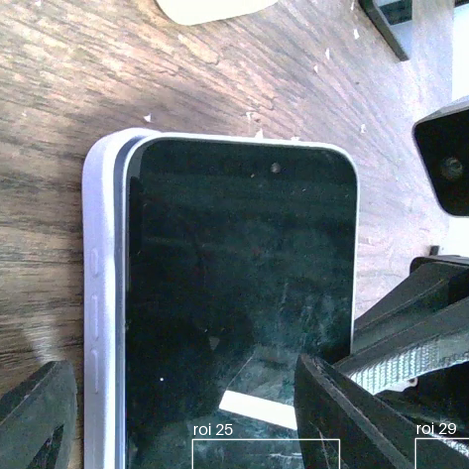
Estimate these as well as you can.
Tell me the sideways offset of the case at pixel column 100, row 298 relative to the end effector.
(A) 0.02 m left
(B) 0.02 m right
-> (A)
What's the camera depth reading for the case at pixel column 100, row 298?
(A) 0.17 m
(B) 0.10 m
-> (B)
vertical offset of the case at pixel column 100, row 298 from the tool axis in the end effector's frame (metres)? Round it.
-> 0.02 m up
